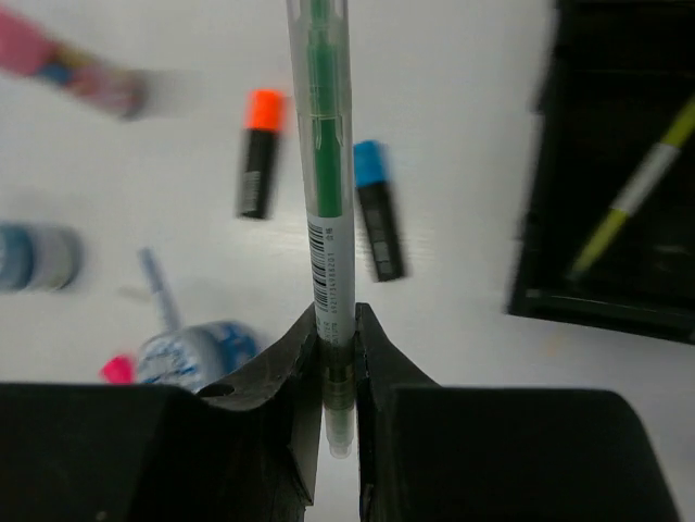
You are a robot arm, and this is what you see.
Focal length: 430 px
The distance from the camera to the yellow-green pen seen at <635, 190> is 266 millimeters.
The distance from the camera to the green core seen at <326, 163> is 84 millimeters.
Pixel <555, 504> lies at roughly 29 millimeters from the camera.
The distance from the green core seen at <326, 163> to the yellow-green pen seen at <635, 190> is 258 millimeters.
